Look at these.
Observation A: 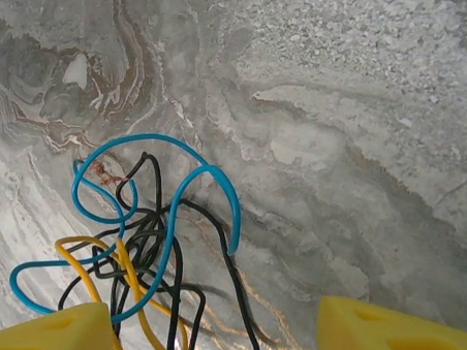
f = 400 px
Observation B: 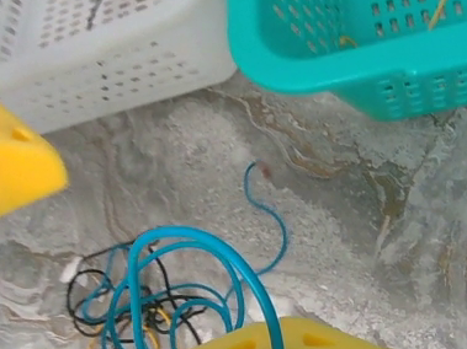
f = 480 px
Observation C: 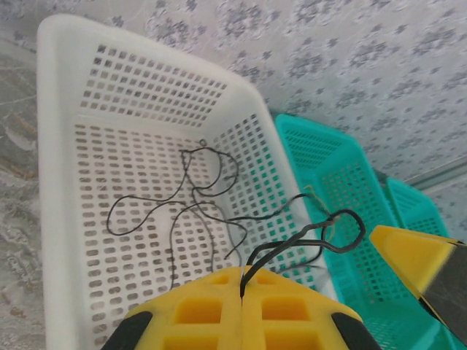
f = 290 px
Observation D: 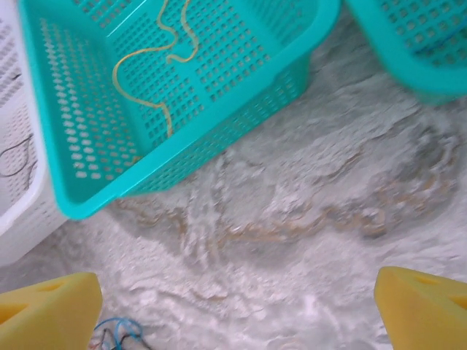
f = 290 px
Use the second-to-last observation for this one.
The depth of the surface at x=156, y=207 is 32.2 cm.
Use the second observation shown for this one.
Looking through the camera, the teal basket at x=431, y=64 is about 14.4 cm away.
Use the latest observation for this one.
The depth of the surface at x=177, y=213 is 31.0 cm.
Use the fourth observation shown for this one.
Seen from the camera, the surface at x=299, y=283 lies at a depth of 24.1 cm.
